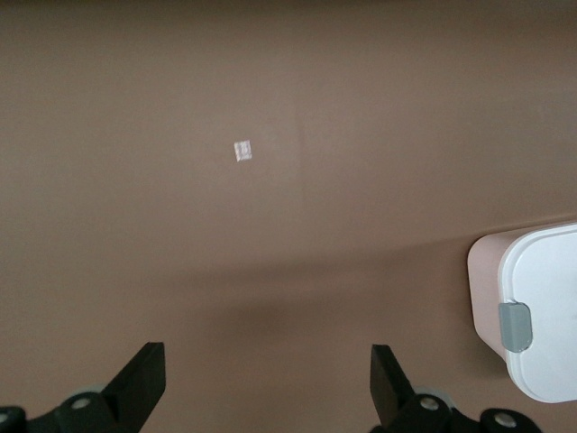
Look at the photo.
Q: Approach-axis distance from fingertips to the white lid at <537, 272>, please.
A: 273 mm.
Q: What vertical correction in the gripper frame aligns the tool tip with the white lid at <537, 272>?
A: Down by 28 mm.
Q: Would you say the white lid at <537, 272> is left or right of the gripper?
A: Right.
